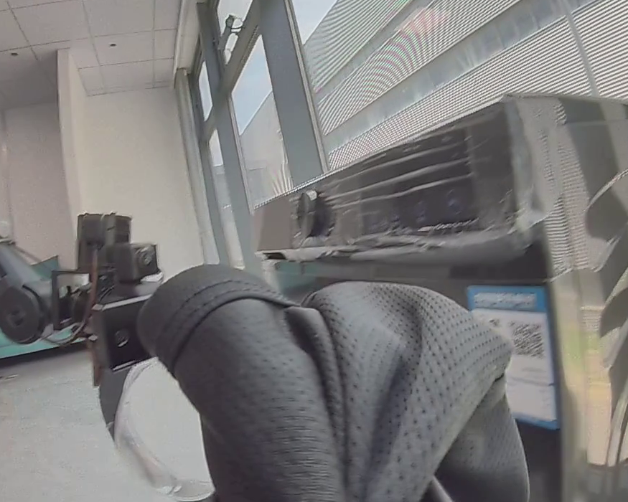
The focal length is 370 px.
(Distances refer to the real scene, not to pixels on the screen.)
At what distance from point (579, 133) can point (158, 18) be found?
4013 millimetres

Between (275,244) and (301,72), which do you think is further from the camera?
(301,72)

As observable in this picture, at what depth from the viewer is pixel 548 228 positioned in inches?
8.38

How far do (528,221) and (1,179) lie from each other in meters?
5.456

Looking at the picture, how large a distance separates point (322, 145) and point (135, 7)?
108.04 inches

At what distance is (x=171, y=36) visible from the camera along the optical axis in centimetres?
348.7

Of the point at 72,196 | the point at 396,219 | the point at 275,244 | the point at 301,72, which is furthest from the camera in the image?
the point at 72,196

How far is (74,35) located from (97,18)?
1.207ft

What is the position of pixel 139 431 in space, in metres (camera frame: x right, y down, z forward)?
(-0.351, 0.373, 0.697)

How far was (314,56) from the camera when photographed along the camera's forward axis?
5.090ft

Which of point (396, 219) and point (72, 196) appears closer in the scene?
point (396, 219)

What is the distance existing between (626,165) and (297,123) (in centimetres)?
151.3

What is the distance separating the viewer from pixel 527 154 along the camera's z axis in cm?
20.9

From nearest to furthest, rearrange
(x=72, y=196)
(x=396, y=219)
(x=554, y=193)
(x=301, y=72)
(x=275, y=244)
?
(x=554, y=193), (x=396, y=219), (x=275, y=244), (x=301, y=72), (x=72, y=196)

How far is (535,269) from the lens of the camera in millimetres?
222

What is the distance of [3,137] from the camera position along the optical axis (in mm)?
3788

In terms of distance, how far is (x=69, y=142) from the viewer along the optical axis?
3255 millimetres

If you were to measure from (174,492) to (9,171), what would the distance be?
494.2cm

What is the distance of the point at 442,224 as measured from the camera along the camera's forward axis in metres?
0.275

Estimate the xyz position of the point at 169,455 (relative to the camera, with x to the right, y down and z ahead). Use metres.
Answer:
(-0.291, 0.421, 0.696)

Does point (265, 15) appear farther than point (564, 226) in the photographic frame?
Yes

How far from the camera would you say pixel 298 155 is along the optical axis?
5.480ft

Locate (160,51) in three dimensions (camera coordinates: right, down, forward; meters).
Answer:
(-1.806, -2.242, 3.745)
